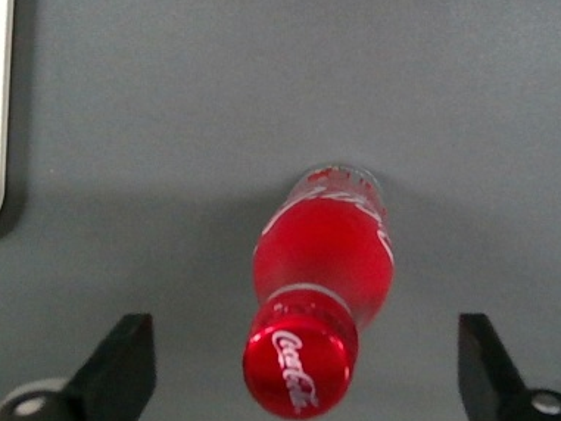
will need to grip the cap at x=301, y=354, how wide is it Around 2.5cm, I'd say.
